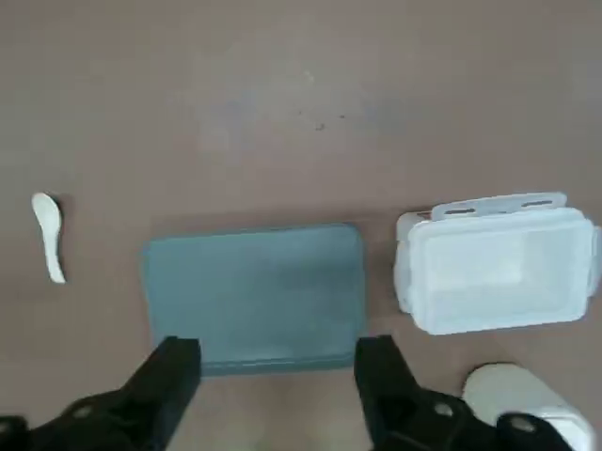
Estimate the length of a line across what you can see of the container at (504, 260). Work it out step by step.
Actual size ≈ 17.6 cm
Edges: (490, 198), (504, 327)
Size in pixels = √((504 − 490)² + (327 − 198)²) = 130 px
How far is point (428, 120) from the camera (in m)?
0.54
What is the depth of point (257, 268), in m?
0.58
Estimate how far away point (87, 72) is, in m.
0.53
